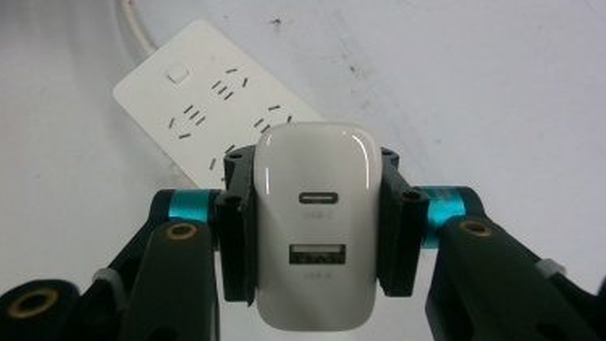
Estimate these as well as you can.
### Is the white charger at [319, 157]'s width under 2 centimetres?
nope

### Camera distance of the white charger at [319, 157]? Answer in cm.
roughly 9.3 centimetres

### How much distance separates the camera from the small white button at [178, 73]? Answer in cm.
roughly 24.0 centimetres

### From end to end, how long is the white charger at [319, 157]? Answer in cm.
roughly 5.8 centimetres

